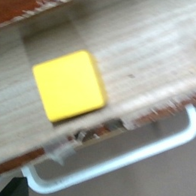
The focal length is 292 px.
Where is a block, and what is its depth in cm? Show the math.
Location: (68, 85)
Edge pixels: (61, 57), (80, 115)
Apparent size = sqrt((80 - 61)^2 + (115 - 57)^2) = 61 px
Actual size ≈ 5.1 cm
Depth = focal length * actual size / apparent size = 292 * 5.1 / 61 = 24.4 cm
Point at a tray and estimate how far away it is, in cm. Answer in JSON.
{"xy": [157, 42], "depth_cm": 28.7}
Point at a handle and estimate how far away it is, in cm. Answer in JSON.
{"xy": [125, 158], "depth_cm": 25.7}
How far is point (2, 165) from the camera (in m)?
0.22
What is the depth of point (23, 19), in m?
0.21
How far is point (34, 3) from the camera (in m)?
0.20
